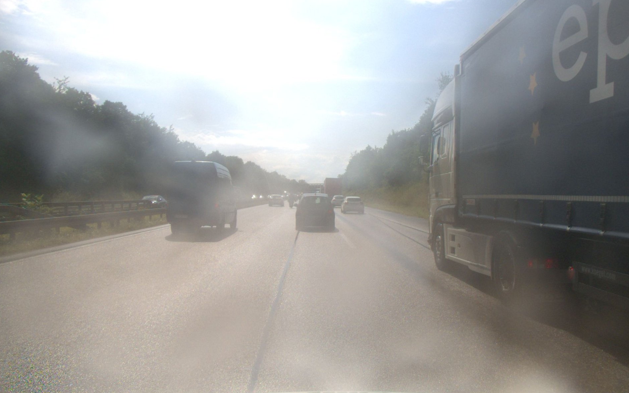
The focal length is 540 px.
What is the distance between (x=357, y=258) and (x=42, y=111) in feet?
213

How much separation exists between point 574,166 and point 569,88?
2.67ft

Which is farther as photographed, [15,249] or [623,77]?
[15,249]

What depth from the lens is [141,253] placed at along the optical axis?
14.0 meters

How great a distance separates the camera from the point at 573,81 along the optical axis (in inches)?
227

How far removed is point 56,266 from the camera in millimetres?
10872

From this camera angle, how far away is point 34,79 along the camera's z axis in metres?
67.9

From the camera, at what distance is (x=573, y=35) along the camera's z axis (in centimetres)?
580

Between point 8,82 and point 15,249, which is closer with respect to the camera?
point 15,249

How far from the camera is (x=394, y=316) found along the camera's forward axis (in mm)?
6752

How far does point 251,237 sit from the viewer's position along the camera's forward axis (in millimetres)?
18820

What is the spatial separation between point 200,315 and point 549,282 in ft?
14.1

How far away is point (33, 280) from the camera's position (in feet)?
30.4

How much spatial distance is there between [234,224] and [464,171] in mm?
15348

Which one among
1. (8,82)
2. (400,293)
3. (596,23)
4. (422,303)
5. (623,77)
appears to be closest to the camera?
(623,77)

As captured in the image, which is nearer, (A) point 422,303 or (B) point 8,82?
(A) point 422,303

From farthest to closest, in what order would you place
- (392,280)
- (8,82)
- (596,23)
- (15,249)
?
(8,82)
(15,249)
(392,280)
(596,23)

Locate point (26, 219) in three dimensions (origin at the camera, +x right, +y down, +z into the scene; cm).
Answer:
(-869, 67, 1631)

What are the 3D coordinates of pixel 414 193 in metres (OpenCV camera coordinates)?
(11.95, -0.33, 64.20)

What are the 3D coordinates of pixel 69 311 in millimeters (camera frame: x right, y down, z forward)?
(-3167, 1411, 6964)

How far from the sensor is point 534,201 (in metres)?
6.59

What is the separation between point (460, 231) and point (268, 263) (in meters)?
4.28

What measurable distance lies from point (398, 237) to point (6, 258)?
12.3 meters
